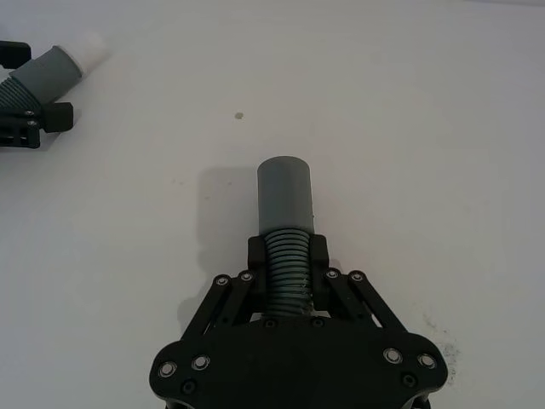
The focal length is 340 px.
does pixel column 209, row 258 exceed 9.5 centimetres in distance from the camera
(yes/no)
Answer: yes
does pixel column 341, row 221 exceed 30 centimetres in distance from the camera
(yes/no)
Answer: no
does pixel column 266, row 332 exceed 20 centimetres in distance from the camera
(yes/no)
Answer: no
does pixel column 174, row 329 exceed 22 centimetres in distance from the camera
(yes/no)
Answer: no
